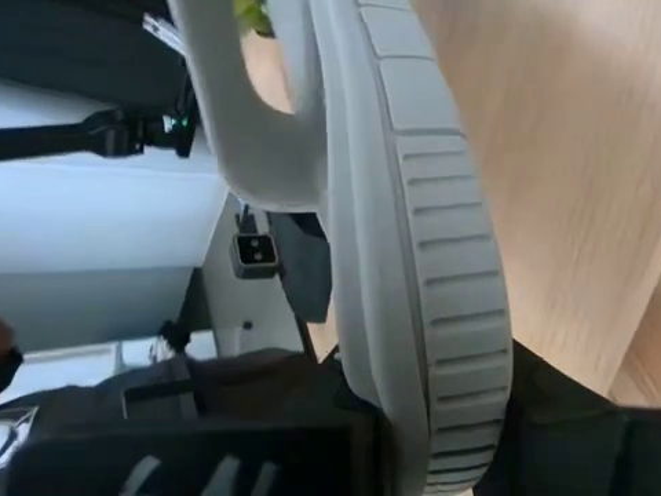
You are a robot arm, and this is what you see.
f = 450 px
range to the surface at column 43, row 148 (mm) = 803
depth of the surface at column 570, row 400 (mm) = 58
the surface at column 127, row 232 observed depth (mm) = 3662
